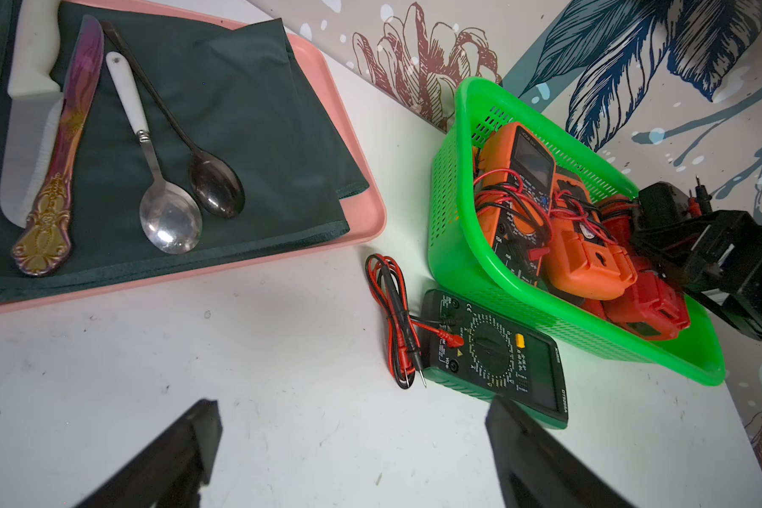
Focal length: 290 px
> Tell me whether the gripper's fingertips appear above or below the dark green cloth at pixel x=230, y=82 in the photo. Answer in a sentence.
In the photo, the gripper's fingertips are below the dark green cloth at pixel x=230, y=82.
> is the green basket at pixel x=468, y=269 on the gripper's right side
yes
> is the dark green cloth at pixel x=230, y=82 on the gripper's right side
no
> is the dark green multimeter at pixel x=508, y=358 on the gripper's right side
yes
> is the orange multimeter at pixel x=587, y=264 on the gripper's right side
yes
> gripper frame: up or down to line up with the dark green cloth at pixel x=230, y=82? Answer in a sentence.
For pointing at the dark green cloth at pixel x=230, y=82, the required vertical shift in the end effector's frame is up.
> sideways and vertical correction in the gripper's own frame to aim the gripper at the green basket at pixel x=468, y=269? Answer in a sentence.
In gripper coordinates, pointing the fingers straight at the green basket at pixel x=468, y=269 calls for a shift of 4.0 in right and 1.7 in down.
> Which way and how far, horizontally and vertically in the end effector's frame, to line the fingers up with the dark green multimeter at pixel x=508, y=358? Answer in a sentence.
To center the dark green multimeter at pixel x=508, y=358 on the tool axis, the gripper moves 5.8 in right and 4.9 in down.
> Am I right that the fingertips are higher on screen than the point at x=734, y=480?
Yes.
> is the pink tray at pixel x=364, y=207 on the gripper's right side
yes
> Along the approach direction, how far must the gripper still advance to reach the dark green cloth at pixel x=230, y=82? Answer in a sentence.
Ignoring sideways offset, the dark green cloth at pixel x=230, y=82 is ahead of the fingertips along the tool axis by 10.3 in.
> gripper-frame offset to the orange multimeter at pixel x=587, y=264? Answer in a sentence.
The hand-frame displacement from the fingertips to the orange multimeter at pixel x=587, y=264 is 9.1 in right, 2.2 in down and 7.2 in forward.
